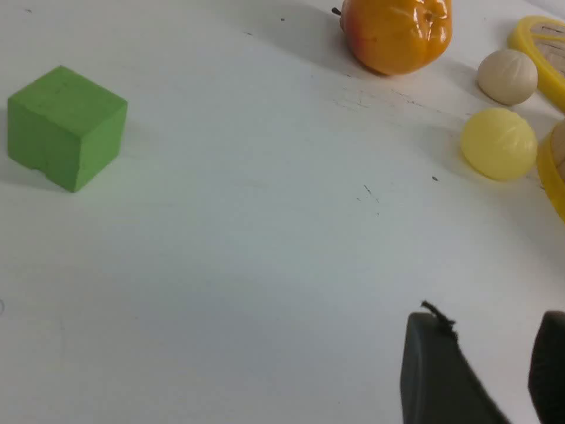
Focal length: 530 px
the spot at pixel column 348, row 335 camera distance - 24 cm
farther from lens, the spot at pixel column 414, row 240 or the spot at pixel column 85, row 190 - The spot at pixel column 414, row 240
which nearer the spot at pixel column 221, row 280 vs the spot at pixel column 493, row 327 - The spot at pixel column 221, row 280
